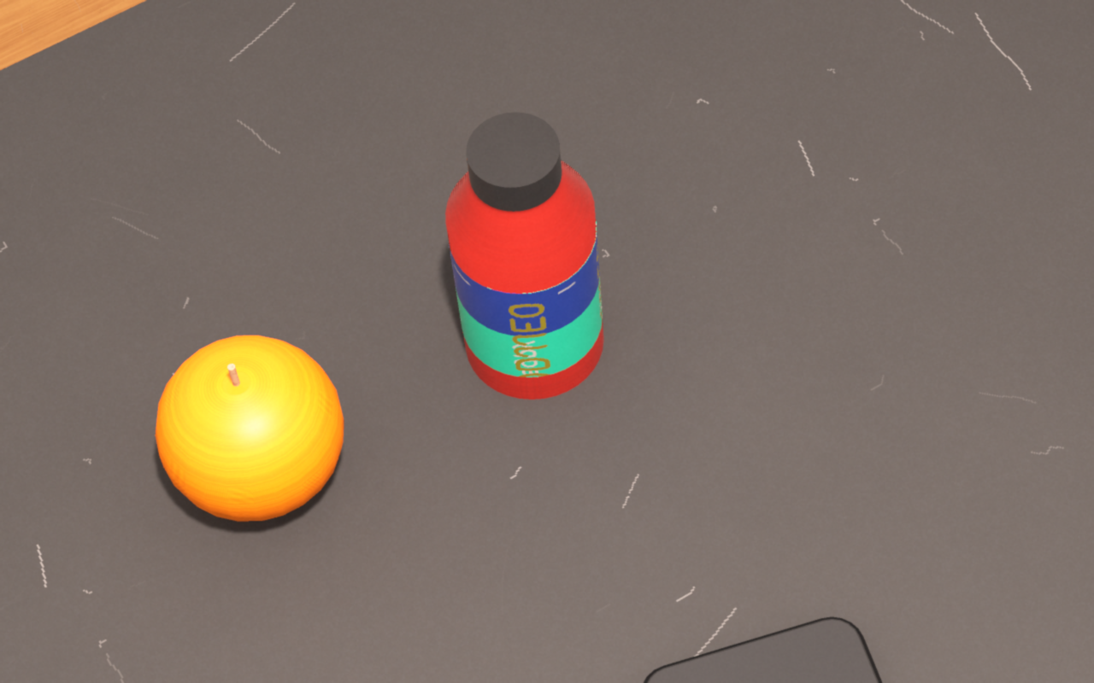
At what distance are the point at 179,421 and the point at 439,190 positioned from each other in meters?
0.158

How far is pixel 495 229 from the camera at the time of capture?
0.807 m

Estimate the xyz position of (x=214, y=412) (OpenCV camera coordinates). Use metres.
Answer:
(-0.109, 0.023, 0.818)

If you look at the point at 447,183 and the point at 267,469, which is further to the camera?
the point at 447,183

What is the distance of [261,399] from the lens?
81.9 centimetres

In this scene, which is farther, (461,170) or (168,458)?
(461,170)

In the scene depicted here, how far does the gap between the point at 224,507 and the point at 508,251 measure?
0.419ft

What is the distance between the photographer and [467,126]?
94.7cm

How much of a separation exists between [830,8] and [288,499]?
0.983 feet

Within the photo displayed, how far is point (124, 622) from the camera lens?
84.2 cm

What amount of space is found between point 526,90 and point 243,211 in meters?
0.118

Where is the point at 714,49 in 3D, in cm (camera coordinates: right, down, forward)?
(6.4, -11.2, 96.0)

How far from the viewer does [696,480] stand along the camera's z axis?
2.817 ft

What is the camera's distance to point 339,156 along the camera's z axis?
0.942 meters

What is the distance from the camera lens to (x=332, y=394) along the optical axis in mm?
839

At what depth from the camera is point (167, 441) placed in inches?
32.58
